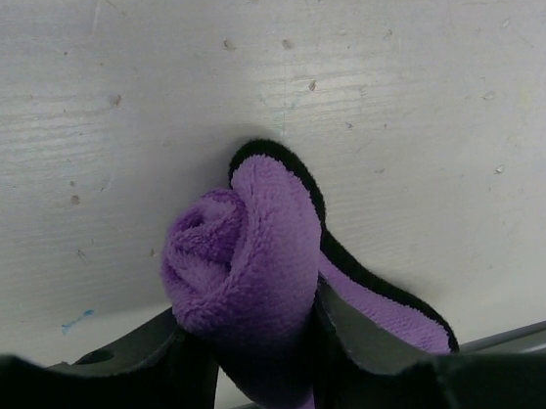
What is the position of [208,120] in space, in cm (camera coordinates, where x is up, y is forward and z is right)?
(2.7, 12.3, -2.0)

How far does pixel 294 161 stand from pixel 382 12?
55 millimetres

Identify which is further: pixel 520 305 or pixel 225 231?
pixel 520 305

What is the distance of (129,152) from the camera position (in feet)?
0.399

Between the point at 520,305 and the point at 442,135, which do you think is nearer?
the point at 442,135

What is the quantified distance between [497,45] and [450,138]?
35mm

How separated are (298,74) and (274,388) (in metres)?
0.098

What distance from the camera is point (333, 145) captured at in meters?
0.136

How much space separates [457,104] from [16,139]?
147 mm

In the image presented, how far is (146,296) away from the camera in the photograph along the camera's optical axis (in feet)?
0.491

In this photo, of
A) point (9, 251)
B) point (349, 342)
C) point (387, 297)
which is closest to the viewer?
point (349, 342)

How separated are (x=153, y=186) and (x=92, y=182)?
1.8cm

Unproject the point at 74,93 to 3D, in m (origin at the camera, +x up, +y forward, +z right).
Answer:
(0.032, 0.110, -0.056)

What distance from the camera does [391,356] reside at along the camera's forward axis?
0.068m

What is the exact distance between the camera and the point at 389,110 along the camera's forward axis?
0.134m

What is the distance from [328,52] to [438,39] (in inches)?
1.55

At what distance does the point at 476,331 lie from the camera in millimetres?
214

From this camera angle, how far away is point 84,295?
14.3cm

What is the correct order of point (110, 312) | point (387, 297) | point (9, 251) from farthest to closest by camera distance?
point (387, 297)
point (110, 312)
point (9, 251)

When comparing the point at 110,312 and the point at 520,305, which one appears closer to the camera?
the point at 110,312

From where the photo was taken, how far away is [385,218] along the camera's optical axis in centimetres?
15.8

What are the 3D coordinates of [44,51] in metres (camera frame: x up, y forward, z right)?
(0.041, 0.104, -0.061)

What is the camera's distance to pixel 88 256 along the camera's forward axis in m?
0.136
